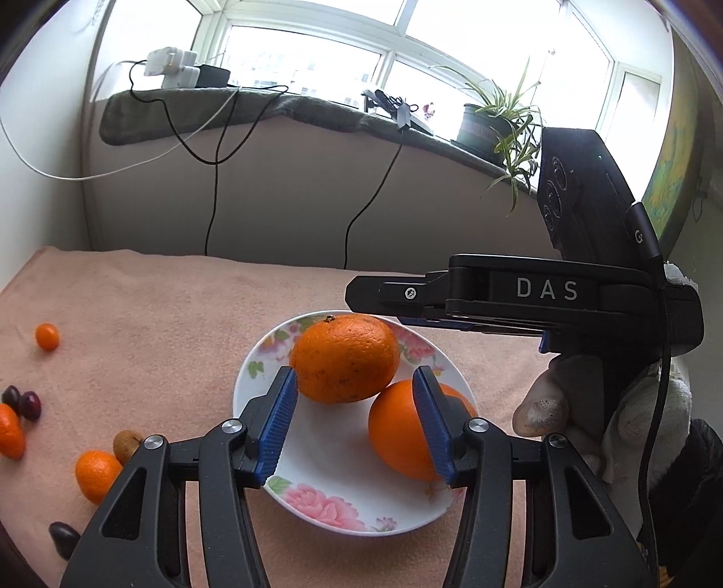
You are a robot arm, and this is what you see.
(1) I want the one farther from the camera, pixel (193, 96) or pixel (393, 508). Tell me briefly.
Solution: Of pixel (193, 96) and pixel (393, 508), the one with the larger depth is pixel (193, 96).
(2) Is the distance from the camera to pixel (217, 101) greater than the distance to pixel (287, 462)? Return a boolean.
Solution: true
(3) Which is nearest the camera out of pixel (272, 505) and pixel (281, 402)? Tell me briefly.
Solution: Between pixel (272, 505) and pixel (281, 402), the one more in the foreground is pixel (281, 402).
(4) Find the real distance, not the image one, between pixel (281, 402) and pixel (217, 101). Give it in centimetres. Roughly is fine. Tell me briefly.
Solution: Measured in 3D, the distance from pixel (281, 402) to pixel (217, 101) is 40 cm.
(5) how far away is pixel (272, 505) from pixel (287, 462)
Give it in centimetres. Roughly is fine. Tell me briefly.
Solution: The distance from pixel (287, 462) to pixel (272, 505) is 3 cm.
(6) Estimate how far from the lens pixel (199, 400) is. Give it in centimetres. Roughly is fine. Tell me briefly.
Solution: The distance from the camera to pixel (199, 400) is 17 cm.
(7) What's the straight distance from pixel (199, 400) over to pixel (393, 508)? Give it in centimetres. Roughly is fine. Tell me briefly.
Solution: Measured point to point, pixel (199, 400) and pixel (393, 508) are 15 cm apart.
